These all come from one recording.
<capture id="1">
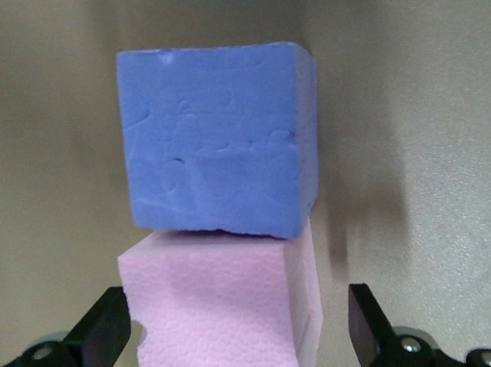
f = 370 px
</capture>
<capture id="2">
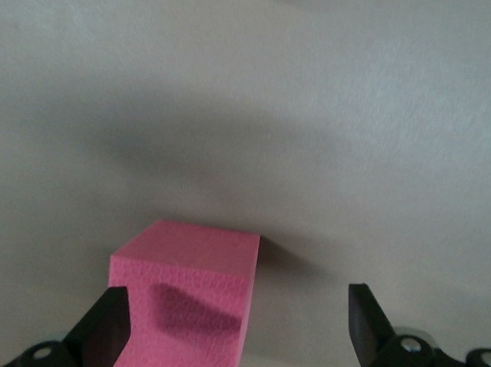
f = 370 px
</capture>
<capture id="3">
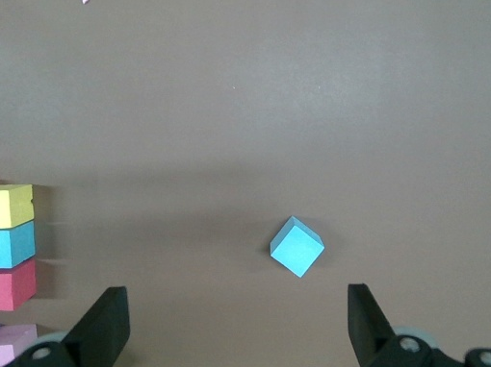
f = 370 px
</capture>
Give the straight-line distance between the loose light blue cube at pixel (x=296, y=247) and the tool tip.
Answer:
41.2 cm
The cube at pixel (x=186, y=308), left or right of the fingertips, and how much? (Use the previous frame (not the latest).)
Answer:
left: 2.2 cm
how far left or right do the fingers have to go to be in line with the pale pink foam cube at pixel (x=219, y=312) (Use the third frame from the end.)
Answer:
left: 0.5 cm
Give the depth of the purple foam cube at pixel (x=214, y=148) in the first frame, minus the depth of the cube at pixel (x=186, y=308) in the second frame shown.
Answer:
-4.1 cm
